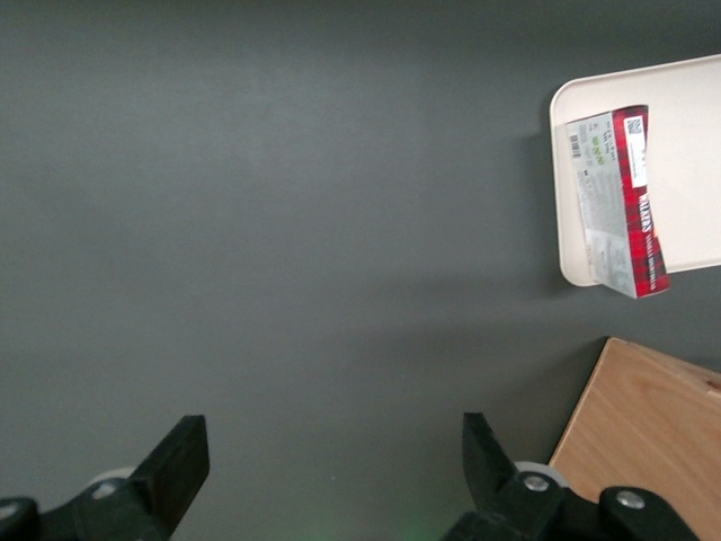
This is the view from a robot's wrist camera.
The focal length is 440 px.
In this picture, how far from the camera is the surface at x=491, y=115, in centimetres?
54.9 cm
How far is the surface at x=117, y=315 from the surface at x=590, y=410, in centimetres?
67.0 cm
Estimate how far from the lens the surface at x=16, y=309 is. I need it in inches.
23.8 in
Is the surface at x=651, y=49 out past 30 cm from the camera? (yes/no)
Yes
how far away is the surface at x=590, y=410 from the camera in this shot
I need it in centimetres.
60.0 cm
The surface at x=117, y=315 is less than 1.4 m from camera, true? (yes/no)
Yes
